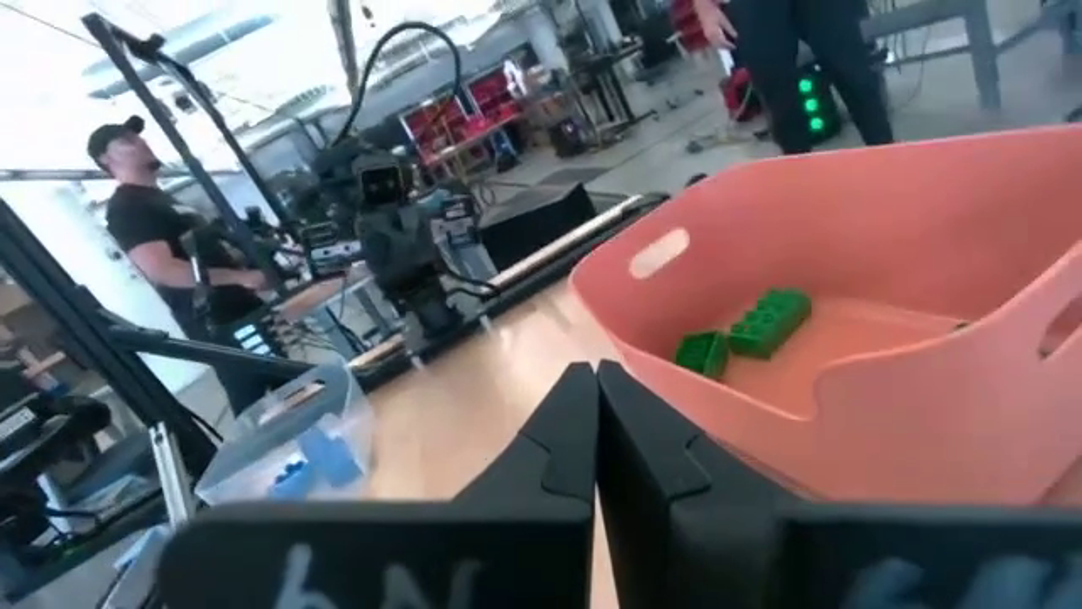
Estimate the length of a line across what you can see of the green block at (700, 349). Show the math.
Real size ≈ 3.6 cm
Opposite edges: (681, 343), (726, 358)
Size in pixels = √((726 - 681)² + (358 - 343)²) = 47 px
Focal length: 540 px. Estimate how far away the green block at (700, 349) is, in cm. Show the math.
Distance = focal length · real size / size in pixels = 540 · 3.6 / 47 = 41.4 cm
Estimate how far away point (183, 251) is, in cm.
202.8
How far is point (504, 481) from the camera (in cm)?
6.2
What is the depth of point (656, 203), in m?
0.803
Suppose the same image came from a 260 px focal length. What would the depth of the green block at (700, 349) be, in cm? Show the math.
Distance = focal length · real size / size in pixels = 260 · 3.6 / 47 = 19.9 cm
